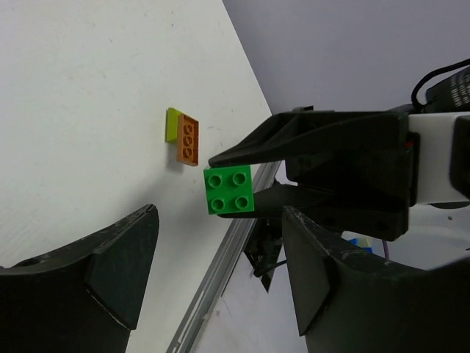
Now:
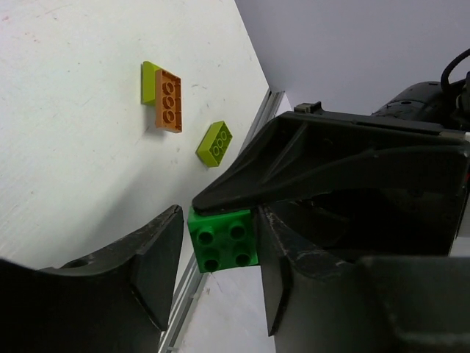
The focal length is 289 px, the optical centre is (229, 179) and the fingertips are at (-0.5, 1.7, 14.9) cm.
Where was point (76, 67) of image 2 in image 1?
[116, 112]
